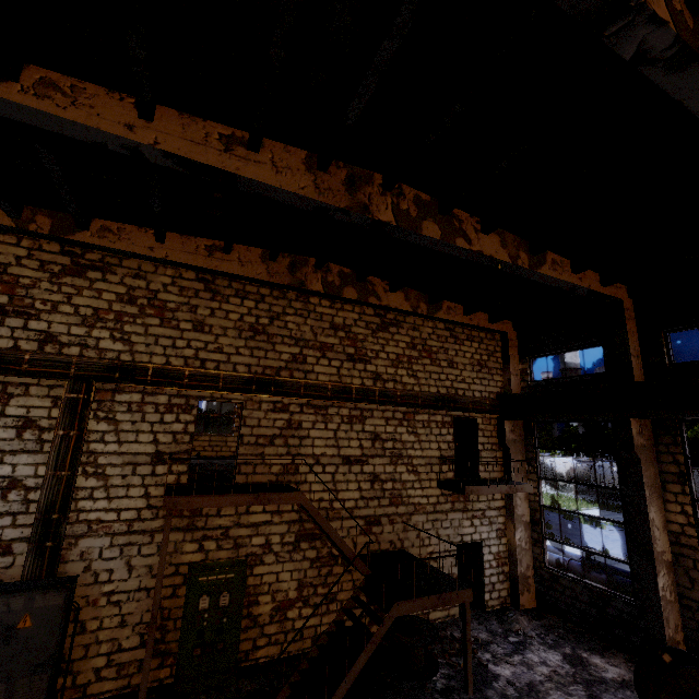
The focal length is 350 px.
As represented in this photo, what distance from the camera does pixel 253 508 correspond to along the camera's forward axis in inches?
376

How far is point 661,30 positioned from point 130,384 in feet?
36.4

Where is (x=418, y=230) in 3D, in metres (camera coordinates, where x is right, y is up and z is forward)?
(1.53, 2.62, 7.73)

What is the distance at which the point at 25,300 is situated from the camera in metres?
8.30

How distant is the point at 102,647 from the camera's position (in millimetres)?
7715

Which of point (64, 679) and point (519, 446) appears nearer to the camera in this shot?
point (64, 679)

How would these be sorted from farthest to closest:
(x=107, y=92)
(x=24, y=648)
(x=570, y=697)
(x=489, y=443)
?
(x=489, y=443), (x=570, y=697), (x=24, y=648), (x=107, y=92)

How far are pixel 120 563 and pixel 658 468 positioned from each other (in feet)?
46.7

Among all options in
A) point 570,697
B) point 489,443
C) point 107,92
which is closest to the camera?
point 107,92

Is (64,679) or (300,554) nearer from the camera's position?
(64,679)

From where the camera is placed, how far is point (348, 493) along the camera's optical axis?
1077 centimetres

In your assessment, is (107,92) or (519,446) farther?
(519,446)

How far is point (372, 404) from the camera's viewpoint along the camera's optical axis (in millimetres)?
11633

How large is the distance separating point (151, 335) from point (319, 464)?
234 inches

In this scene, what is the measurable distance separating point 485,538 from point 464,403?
486 cm

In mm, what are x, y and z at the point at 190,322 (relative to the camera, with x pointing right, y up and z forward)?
(-4444, 748, 9773)

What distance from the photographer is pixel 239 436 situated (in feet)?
32.2

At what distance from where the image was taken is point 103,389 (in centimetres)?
862

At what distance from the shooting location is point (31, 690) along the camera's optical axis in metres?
6.77

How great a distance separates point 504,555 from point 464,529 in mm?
2084

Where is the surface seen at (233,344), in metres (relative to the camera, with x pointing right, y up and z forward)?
(-3.38, 0.14, 10.15)

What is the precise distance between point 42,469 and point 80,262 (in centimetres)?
502

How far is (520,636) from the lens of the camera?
10617 mm
